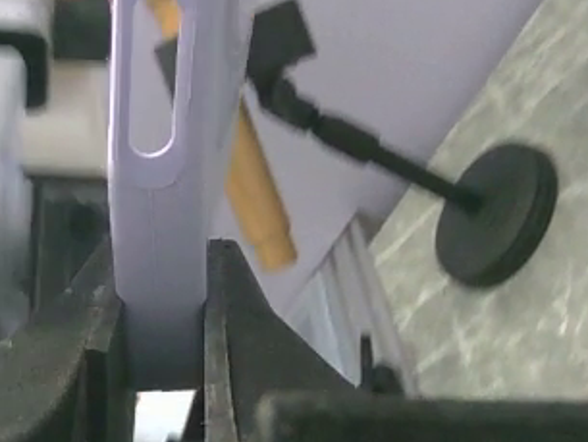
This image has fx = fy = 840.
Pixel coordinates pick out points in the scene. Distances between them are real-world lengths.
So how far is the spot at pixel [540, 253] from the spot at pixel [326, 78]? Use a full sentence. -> The straight-line distance between the spot at pixel [540, 253] and the spot at pixel [326, 78] is 26.4 cm.
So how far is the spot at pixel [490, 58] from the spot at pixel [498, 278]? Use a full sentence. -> The straight-line distance between the spot at pixel [490, 58] and the spot at pixel [498, 278] is 24.5 cm.
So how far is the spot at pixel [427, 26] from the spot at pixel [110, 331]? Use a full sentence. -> The straight-line distance between the spot at pixel [427, 26] and the spot at pixel [110, 331] is 65.3 cm.
